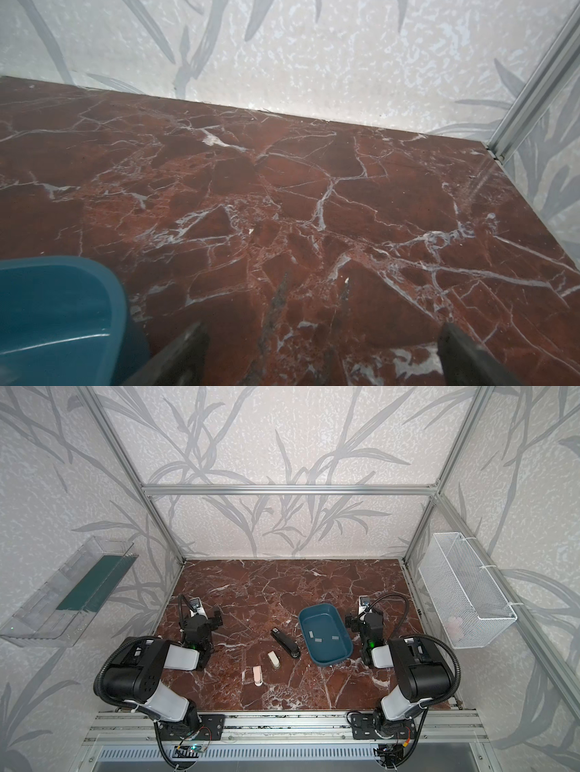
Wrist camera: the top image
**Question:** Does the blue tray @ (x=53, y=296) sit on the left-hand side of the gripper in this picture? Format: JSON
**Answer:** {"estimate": true}

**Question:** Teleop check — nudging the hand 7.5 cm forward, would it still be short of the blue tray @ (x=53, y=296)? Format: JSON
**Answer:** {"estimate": false}

